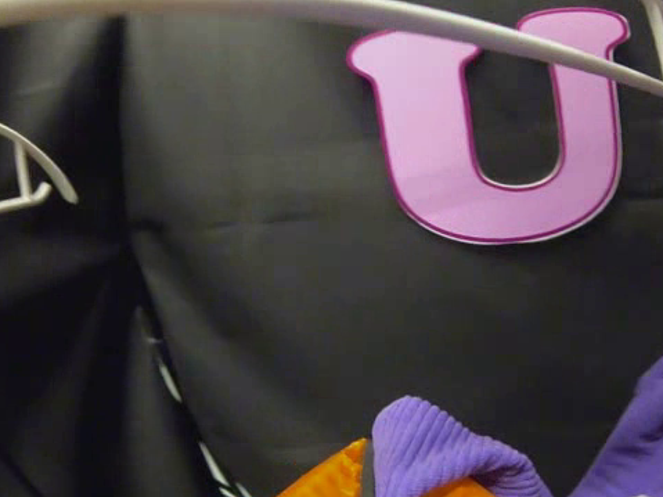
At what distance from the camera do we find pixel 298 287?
1.752 feet

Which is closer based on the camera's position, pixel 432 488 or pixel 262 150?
pixel 432 488

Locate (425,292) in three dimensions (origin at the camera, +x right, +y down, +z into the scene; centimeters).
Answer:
(10.8, 5.9, 50.0)

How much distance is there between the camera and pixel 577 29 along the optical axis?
361 mm

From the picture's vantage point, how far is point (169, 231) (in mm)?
566

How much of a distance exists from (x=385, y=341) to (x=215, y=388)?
0.801 feet

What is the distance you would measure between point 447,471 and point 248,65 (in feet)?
1.775

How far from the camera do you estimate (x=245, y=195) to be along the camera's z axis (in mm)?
545

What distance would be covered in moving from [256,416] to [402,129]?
0.449m

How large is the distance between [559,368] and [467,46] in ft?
1.442

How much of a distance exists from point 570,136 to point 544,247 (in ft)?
0.476

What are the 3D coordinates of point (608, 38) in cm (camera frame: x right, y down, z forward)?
(28.5, -25.5, 35.1)

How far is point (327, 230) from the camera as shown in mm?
529

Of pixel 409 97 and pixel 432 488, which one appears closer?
pixel 432 488

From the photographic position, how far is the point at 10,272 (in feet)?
1.296

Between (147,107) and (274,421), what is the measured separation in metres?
0.506

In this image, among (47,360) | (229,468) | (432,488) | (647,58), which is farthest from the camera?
(229,468)

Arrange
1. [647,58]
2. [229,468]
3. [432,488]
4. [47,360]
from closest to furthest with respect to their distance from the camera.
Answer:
[432,488], [647,58], [47,360], [229,468]

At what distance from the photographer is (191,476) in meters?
0.535

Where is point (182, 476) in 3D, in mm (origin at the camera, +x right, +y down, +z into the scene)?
(-220, 361, 523)

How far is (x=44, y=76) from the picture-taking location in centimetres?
42.3

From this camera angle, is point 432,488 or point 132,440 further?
point 132,440

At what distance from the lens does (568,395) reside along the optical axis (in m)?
0.450
